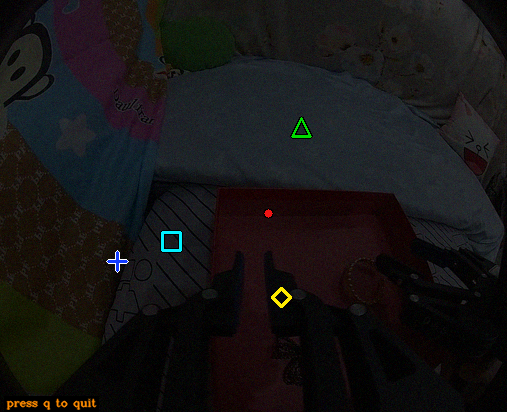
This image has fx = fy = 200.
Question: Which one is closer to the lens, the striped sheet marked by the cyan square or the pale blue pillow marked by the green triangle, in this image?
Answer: the striped sheet

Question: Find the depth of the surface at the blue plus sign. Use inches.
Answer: 7.1in

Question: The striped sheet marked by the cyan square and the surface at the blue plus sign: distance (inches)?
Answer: 2.9in

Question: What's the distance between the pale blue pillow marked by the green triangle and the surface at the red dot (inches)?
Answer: 7.5in

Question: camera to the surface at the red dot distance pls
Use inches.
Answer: 9.3in

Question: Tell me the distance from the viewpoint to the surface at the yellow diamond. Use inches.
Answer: 3.0in

